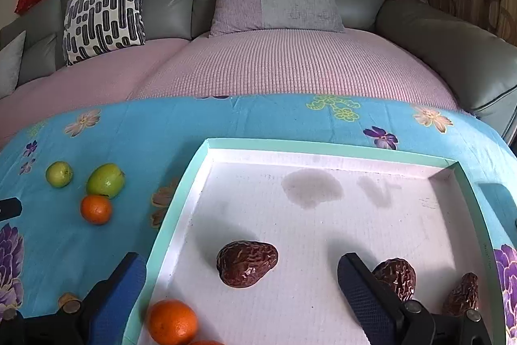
Operator: If a detector's box slid from the orange at (95, 208) onto the dark wrinkled fruit at (247, 264) by mistake, did it slide right or left?
Robot: right
Operator: Along the camera's left-right direction, which way would the orange at (95, 208) have to move to get closer to the dark wrinkled fruit at (247, 264): left or right?
Robot: right
